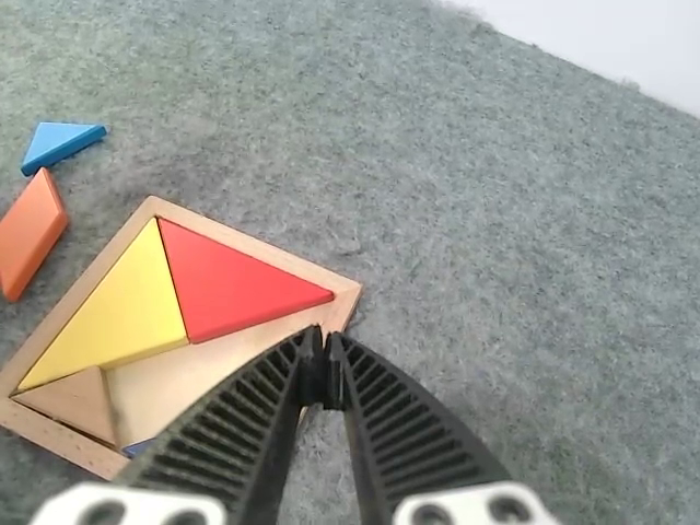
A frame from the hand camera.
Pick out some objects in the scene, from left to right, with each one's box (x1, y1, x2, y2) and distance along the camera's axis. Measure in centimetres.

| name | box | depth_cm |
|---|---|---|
| orange parallelogram block | [0, 168, 68, 301] | 23.8 |
| wooden puzzle tray | [0, 197, 361, 479] | 22.9 |
| brown wooden triangle block | [12, 366, 116, 445] | 20.3 |
| yellow triangle block | [19, 219, 187, 390] | 22.4 |
| blue triangle block | [21, 122, 106, 176] | 26.5 |
| blue triangle block | [122, 439, 153, 458] | 19.8 |
| red triangle block | [159, 219, 334, 343] | 23.3 |

